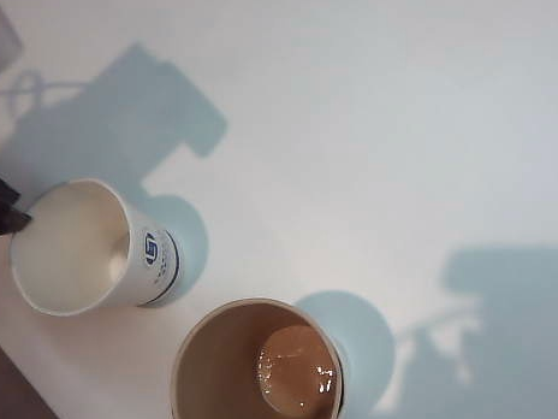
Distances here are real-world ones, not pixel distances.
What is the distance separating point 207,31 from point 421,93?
0.164m

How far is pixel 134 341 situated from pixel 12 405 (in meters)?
1.008

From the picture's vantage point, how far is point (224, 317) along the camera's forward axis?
0.251 m

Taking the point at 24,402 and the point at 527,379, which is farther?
the point at 24,402

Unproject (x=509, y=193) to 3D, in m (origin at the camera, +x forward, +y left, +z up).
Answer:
(0.329, -0.142, 0.010)

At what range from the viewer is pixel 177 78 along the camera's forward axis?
1.341 feet

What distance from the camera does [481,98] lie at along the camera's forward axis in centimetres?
34.6

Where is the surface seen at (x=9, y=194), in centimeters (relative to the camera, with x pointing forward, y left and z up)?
(30.5, 14.4, 0.8)

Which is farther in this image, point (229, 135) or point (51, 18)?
point (51, 18)

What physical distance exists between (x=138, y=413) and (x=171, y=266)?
10.0 cm

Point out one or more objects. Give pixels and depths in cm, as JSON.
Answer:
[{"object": "brown cup", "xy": [256, 405], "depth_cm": 30.0}]

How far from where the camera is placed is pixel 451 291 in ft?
1.065

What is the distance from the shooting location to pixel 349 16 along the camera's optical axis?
1.259 ft

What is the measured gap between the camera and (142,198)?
0.394 metres

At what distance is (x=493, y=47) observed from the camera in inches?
13.83

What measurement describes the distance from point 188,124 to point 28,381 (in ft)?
0.684

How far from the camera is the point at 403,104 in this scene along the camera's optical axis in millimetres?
359

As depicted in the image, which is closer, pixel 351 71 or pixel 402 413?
pixel 402 413
